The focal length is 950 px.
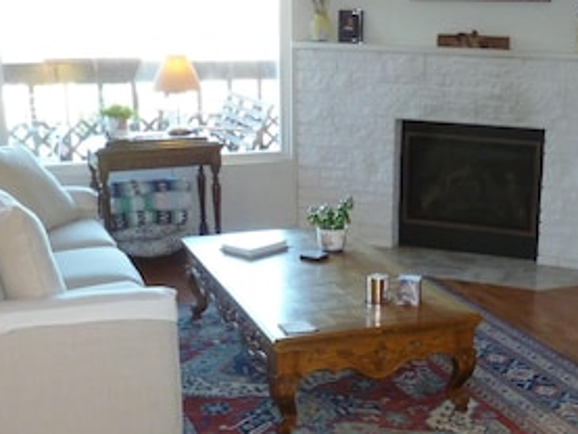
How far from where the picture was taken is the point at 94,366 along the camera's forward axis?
314cm

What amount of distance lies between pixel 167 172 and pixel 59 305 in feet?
11.5

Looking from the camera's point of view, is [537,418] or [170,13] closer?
[537,418]

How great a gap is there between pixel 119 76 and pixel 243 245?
221 cm

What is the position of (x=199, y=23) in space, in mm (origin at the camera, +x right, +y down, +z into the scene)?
(-579, -1263, 6511)

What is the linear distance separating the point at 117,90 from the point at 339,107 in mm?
1457

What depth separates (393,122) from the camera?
6.43 m

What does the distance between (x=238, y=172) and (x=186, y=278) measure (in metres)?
1.43

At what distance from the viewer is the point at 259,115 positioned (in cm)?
677

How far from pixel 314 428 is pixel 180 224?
121 inches

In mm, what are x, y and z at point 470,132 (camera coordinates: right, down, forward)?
(1221, -565, 6357)

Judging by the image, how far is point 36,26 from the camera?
6.18 m

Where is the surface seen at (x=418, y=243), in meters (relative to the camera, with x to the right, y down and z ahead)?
(0.91, 0.18, 6.63)

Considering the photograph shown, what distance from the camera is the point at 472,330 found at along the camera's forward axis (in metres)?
3.76

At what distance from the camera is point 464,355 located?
380 cm

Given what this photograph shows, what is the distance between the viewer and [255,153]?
267 inches

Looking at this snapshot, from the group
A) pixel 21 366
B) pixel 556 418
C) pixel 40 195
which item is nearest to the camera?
pixel 21 366

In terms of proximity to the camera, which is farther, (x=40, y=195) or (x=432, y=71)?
(x=432, y=71)

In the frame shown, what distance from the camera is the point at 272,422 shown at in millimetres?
3755

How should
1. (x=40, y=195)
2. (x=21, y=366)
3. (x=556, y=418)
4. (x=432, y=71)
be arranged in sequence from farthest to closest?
1. (x=432, y=71)
2. (x=40, y=195)
3. (x=556, y=418)
4. (x=21, y=366)

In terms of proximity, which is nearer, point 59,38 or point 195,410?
point 195,410

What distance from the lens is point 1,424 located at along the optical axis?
3.08 meters

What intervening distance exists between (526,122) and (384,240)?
4.23ft
